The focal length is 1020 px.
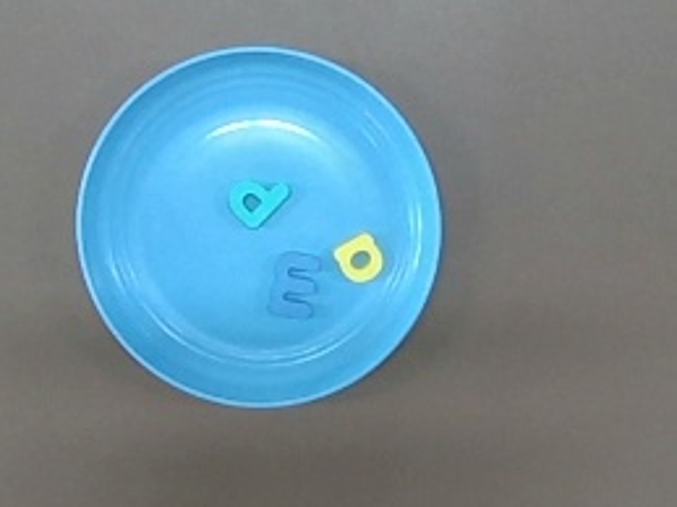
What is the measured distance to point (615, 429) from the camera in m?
0.597

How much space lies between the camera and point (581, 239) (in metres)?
0.580

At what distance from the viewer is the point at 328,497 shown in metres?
0.600

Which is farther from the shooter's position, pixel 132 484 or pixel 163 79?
pixel 132 484

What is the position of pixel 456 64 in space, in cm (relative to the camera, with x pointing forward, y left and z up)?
(56.4, -6.5, 10.5)

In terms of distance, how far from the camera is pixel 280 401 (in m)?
0.563

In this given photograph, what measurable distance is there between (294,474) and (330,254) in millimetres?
134

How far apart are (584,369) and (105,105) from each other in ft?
1.024

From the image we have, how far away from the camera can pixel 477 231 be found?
0.578 meters

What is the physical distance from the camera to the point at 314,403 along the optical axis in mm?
591

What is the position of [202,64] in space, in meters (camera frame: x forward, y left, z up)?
(0.540, 0.073, 0.101)

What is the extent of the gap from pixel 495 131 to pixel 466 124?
0.017 meters

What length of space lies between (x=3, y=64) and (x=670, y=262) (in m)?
0.392

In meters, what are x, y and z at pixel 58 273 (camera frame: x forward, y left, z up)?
(0.576, 0.160, -0.011)

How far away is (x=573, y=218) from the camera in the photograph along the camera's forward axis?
57.9 centimetres

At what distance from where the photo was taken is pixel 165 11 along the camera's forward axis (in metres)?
0.556

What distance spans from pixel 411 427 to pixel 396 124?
179 millimetres

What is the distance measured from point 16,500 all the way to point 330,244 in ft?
0.794

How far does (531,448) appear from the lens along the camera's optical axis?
598 mm

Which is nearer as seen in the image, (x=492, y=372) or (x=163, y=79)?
(x=163, y=79)
